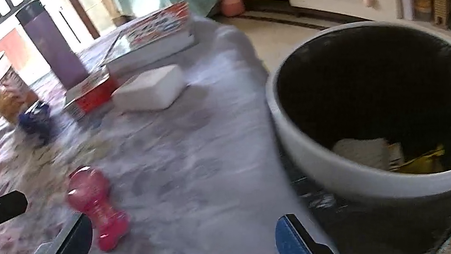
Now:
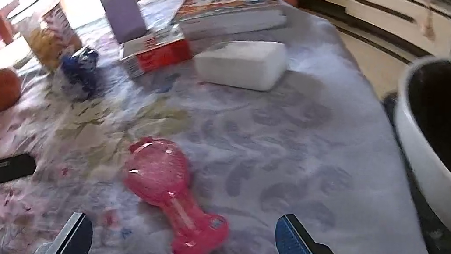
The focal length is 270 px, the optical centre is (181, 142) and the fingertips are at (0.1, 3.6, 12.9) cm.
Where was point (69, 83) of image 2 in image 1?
[28, 135]
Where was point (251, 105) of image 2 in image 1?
[153, 123]
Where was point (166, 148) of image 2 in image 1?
[90, 170]
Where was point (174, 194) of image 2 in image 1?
[97, 202]
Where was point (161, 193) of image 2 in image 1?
[88, 203]
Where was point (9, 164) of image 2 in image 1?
[1, 204]
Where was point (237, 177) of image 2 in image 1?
[140, 182]
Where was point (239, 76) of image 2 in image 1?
[143, 102]
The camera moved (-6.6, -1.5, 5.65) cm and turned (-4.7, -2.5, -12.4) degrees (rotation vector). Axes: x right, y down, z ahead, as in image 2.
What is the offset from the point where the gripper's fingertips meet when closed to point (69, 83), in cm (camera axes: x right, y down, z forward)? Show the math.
Same point in image 1: (28, 135)
Lens distortion: too large to triangulate
Estimated depth ≈ 30.8 cm
Right of the camera ≈ -13.8 cm
Down from the camera ≈ -7.4 cm
From the fingertips = (right, down, depth) - fingertips = (-13.8, -7.4, 30.8) - (0.1, 3.6, 12.9) = (-13.9, -11.0, 17.9) cm
Between the fingers? no
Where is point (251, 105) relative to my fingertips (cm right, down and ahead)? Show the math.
Same point in image 1: (153, 123)
Lens distortion: small
Without the rotation = (153, 123) rotated by (4.7, 2.5, 12.4) degrees = (172, 96)
Parallax in x = 172 - 251 = -79 px
Pixels from centre = 172 - 181 = -9 px
Depth = (focal length × move right - pixels from centre × move ahead) / parallax = (270 × (-6.6) - (-9) × 5.65) / (-79) = (-1782 - (-50.85)) / (-79) = -1731.15 / (-79) = 21.9 cm
Right of the camera ≈ 5.9 cm
Down from the camera ≈ -3.2 cm
From the fingertips = (right, down, depth) - fingertips = (5.9, -3.2, 21.9) - (0.1, 3.6, 12.9) = (5.8, -6.8, 9.0) cm
Between the fingers? no
